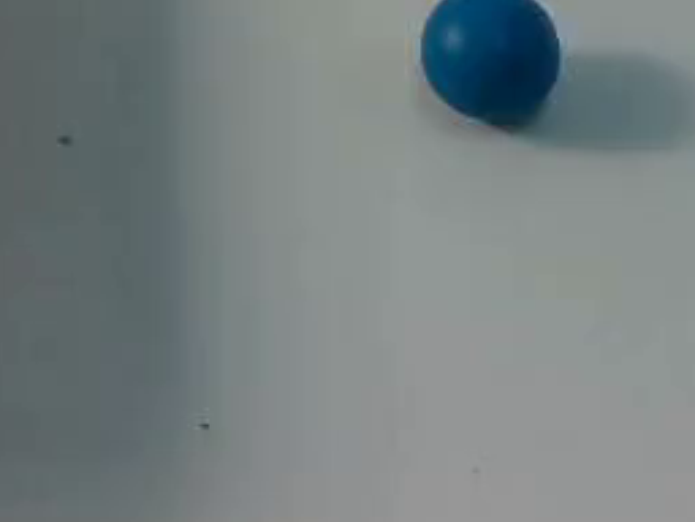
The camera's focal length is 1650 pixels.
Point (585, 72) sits 0.534 meters from the camera.
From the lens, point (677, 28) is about 0.545 meters away.
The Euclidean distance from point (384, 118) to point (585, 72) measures 0.068 meters.
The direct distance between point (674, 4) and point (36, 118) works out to 0.215 meters.
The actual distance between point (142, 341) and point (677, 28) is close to 0.208 meters.
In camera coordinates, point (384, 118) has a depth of 0.526 meters.
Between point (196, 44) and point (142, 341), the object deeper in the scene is point (196, 44).
